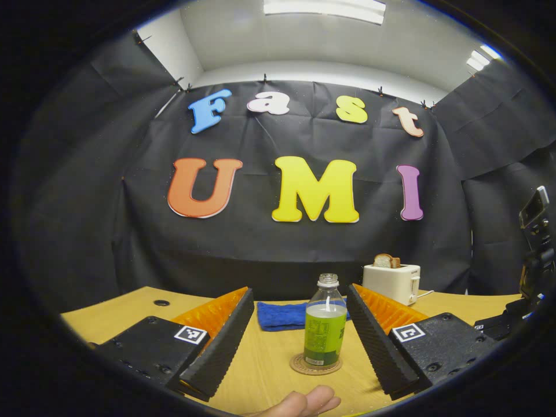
### Which one is more in the foreground, the point at 433,256 or the point at 369,104? Answer in a sentence.
The point at 433,256 is the nearer one.

### Between the point at 383,220 and the point at 325,148, what's the distance (cm)? Tell me briefly.
Just about 41.4cm.

### The point at 383,220 — depth (cm)? Tell me briefly.
Somewhere near 65.1cm.

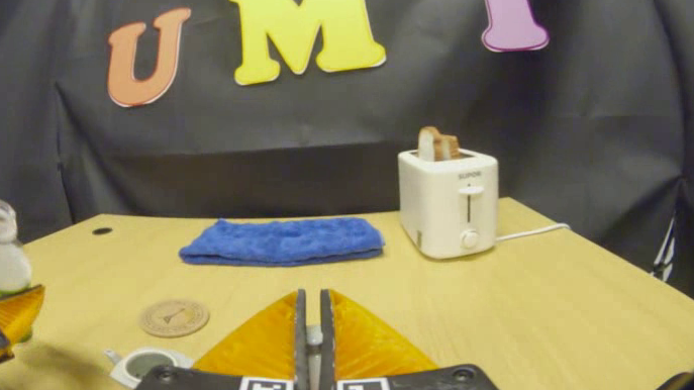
### Which one is more in the foreground, the point at 539,298 or the point at 562,156? Answer in a sentence.
The point at 539,298 is the nearer one.

### Between the point at 222,204 and the point at 539,298, what's the distance (cm)? Tell me briefly.
Just about 67.5cm.

### The point at 550,160 — depth (cm)? Tell me briefly.
Somewhere near 56.9cm.

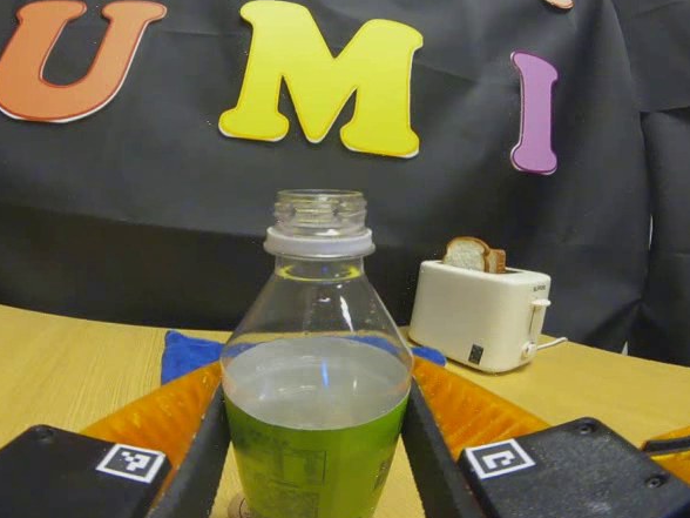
### Which one is more in the foreground, the point at 177,247 or the point at 588,120? Answer in a sentence.
The point at 177,247 is the nearer one.

### Between the point at 182,76 and the point at 536,93, what's the distance (cm)? Tell me briefly.
Just about 68.8cm.

### The point at 182,76 — depth (cm)? Tell me briefly.
Somewhere near 44.4cm.

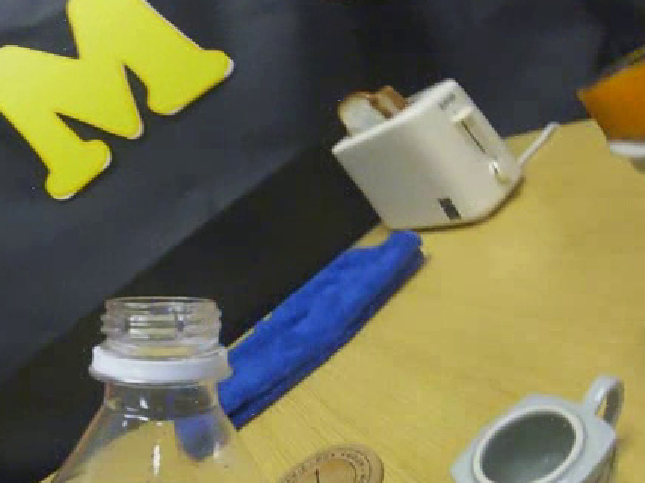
### Which one is more in the foreground, the point at 251,375 or the point at 363,103? Answer in a sentence.
The point at 251,375 is the nearer one.

### Between the point at 251,375 and the point at 363,103, what's the distance (cm)? Tell me briefly.
Just about 39.5cm.

### The point at 101,18 — depth (cm)? Tell me briefly.
Somewhere near 57.9cm.

